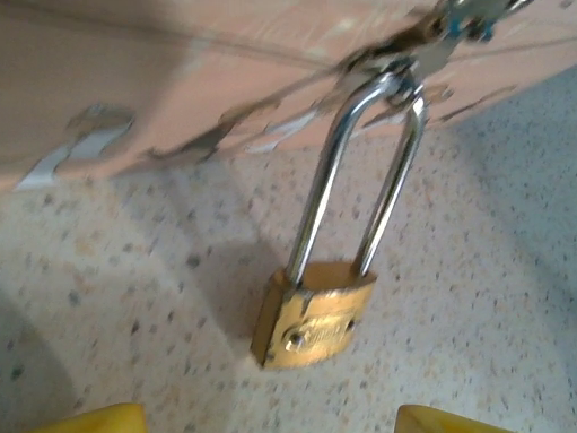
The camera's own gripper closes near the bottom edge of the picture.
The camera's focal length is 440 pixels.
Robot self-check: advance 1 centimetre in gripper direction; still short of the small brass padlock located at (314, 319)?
yes
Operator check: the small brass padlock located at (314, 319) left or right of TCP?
right
